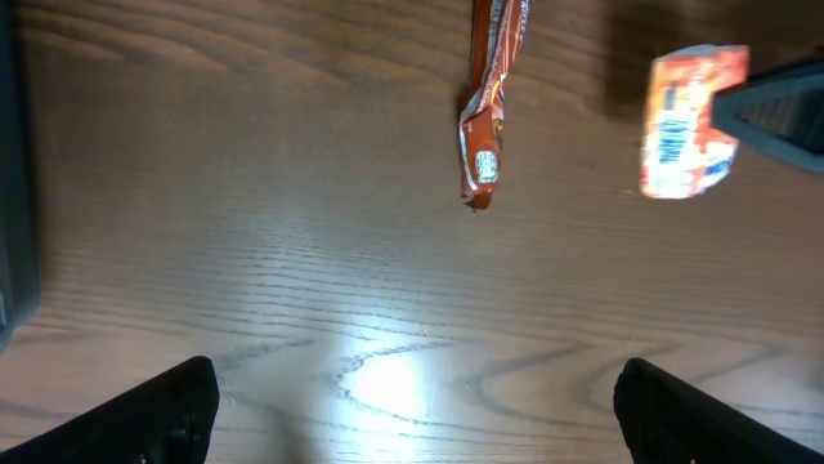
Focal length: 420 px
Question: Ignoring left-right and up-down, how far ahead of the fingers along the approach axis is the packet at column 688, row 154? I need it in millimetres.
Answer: 148

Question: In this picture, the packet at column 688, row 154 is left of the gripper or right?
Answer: right

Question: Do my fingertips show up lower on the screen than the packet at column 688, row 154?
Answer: yes

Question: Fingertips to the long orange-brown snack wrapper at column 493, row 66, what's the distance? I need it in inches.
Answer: 8.2

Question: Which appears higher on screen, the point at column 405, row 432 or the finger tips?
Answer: the finger tips

